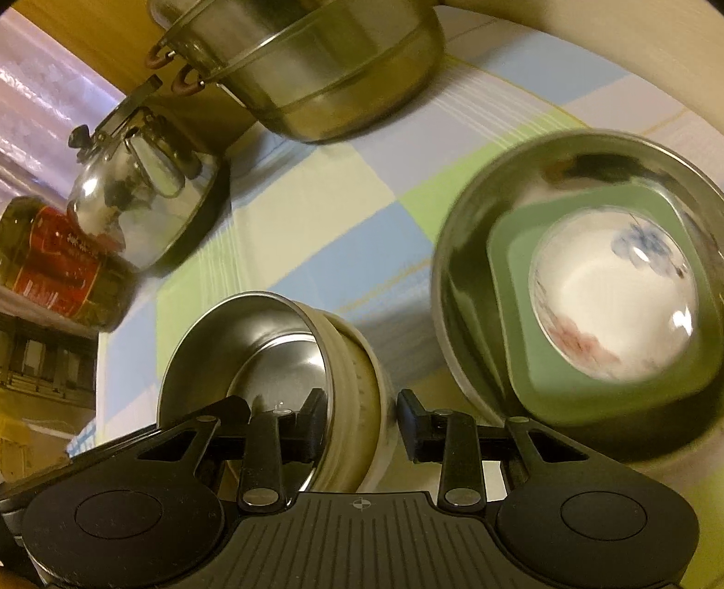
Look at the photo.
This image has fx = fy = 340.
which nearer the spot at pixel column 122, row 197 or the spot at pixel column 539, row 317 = The spot at pixel column 539, row 317
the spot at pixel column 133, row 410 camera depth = 36.9 cm
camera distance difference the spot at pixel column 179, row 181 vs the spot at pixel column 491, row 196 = 16.1 cm
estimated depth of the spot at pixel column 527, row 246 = 20.2 cm
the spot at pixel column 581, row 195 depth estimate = 18.6 cm
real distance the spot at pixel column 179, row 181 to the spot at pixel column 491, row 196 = 35.5 cm
